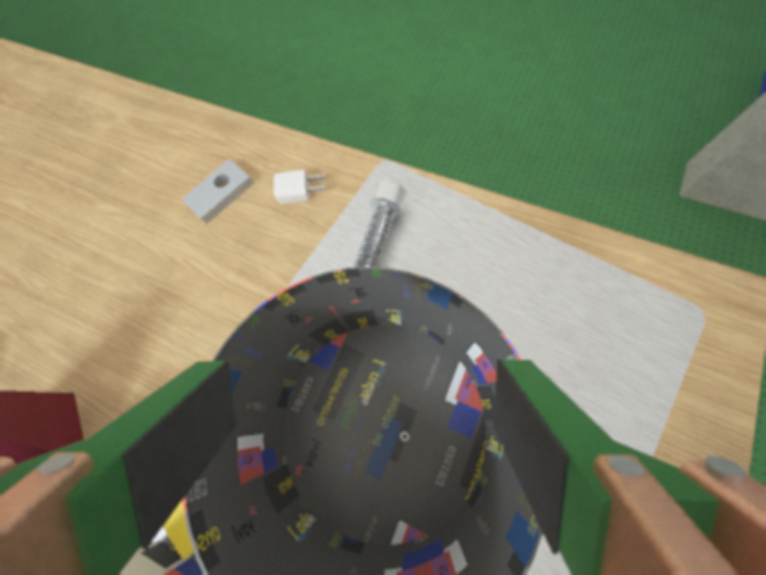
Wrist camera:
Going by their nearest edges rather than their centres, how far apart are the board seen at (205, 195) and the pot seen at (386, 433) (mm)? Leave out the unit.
172
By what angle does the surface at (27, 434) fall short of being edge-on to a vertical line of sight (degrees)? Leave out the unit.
0
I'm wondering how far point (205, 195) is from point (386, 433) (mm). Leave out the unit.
277
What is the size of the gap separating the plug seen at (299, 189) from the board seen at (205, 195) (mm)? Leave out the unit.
28
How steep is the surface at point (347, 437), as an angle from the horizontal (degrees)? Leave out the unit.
0
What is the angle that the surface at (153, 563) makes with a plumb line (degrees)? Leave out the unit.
0
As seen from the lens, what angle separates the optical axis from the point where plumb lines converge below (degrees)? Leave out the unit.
20
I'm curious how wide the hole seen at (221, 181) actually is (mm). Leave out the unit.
17
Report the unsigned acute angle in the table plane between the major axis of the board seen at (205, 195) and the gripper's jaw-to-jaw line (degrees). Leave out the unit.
46
